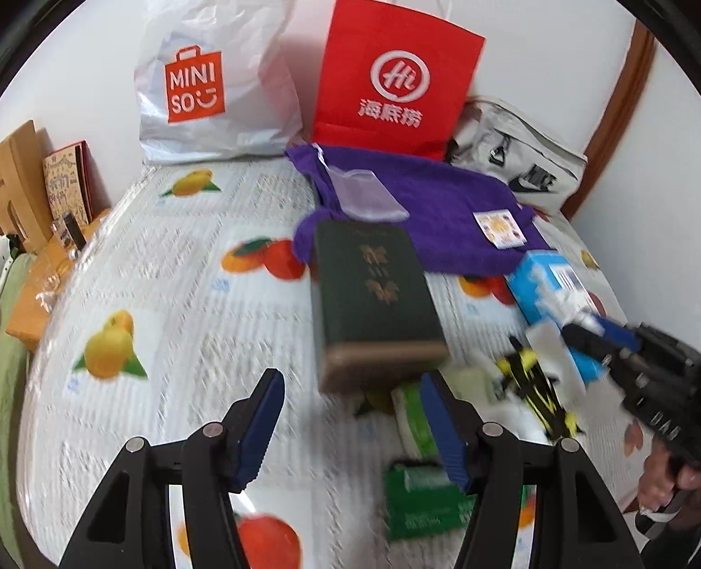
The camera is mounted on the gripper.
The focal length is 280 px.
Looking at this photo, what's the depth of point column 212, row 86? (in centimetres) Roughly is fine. 25 centimetres
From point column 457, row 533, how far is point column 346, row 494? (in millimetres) 94 millimetres
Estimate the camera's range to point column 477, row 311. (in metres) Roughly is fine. 0.28 metres
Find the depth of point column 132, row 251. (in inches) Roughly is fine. 9 inches
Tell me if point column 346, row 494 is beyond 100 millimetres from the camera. yes
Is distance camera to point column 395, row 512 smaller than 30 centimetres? yes
